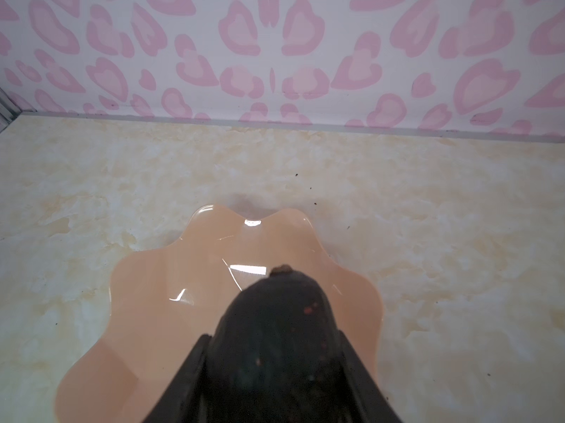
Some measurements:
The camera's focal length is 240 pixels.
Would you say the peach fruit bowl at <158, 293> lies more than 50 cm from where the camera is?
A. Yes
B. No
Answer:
B. No
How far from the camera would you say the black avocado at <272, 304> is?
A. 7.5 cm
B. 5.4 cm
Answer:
A. 7.5 cm
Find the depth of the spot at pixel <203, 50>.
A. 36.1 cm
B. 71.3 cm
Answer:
A. 36.1 cm
